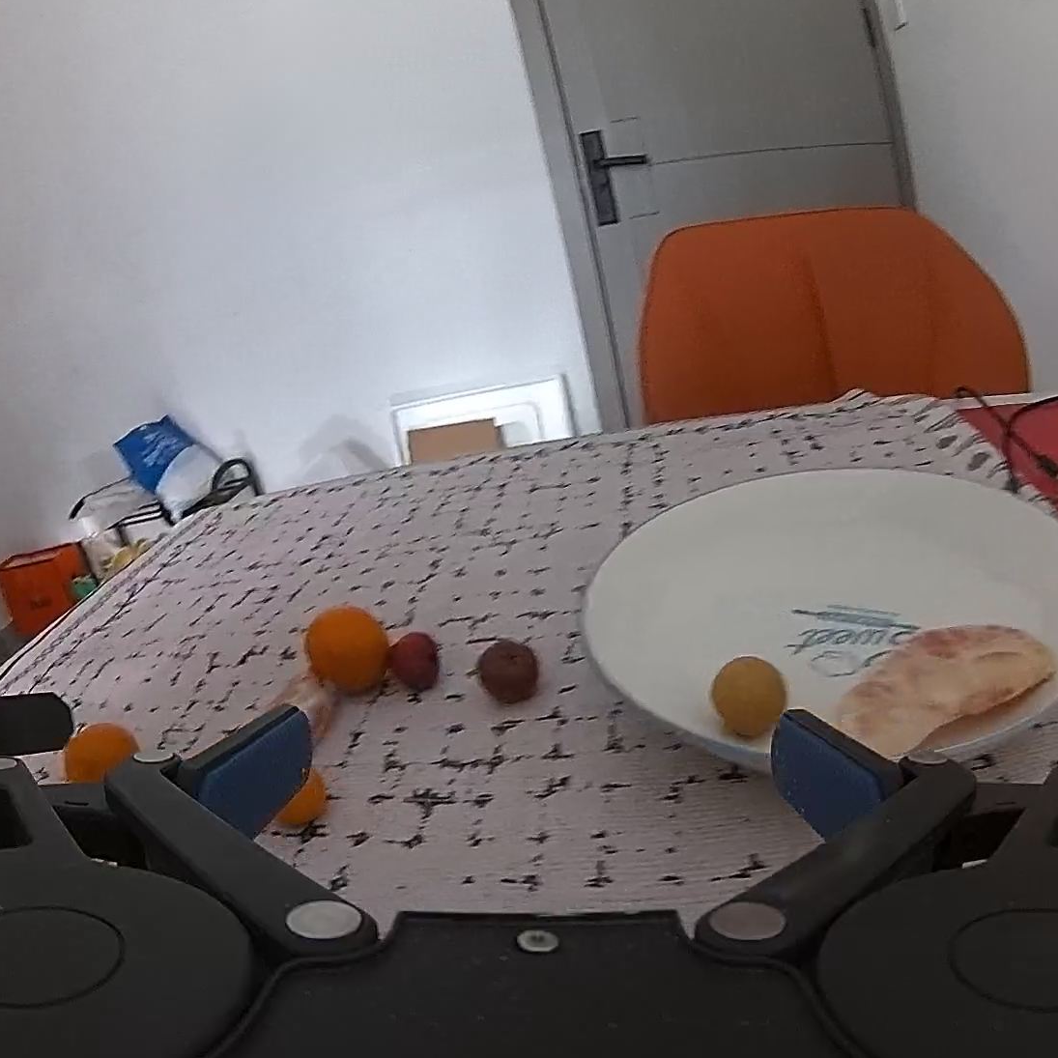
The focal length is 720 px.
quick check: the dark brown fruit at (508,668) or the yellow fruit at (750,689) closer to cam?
The yellow fruit
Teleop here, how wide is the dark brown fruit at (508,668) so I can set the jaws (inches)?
1.0 inches
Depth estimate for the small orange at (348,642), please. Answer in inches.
12.1 inches
